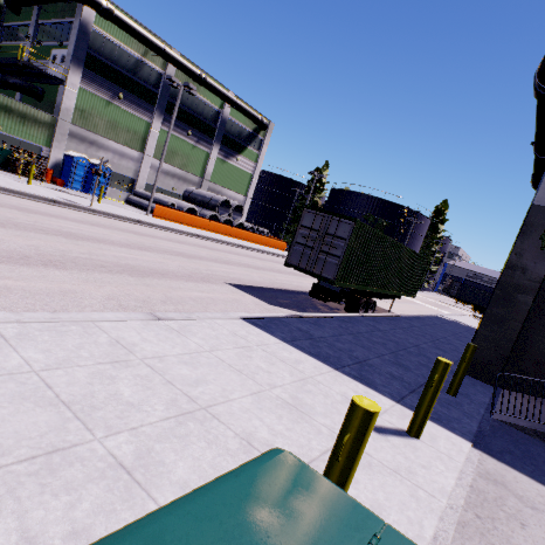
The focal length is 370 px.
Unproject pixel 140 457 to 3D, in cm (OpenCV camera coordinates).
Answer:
(-110, 156, 308)

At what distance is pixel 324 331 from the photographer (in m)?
9.92

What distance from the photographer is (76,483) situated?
8.61 ft

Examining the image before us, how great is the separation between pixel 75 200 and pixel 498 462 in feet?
78.1

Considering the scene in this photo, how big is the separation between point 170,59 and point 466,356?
36.6 meters

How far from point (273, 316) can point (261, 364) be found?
3.56 metres

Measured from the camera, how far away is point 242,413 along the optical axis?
432 centimetres

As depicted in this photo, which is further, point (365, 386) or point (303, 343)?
point (303, 343)

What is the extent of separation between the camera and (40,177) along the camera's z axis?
2973cm

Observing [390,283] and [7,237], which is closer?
[7,237]

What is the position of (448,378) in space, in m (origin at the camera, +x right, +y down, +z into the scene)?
(4.47, 2.70, 9.26)

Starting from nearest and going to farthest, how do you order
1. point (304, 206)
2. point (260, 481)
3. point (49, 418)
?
point (260, 481) < point (49, 418) < point (304, 206)

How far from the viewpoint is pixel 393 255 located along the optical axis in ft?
54.8

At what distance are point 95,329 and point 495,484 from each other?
5.78 metres

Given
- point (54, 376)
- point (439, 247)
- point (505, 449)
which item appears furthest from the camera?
point (439, 247)

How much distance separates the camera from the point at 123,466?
2.93 meters

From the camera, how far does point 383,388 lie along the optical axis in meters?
6.83

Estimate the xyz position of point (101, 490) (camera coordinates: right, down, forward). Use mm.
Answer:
(-1227, 1569, 2628)

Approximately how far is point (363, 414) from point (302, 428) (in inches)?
83.3

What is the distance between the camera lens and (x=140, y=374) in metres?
4.47

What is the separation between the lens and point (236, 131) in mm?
45834

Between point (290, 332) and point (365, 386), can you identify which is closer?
point (365, 386)

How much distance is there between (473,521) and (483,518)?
0.66ft
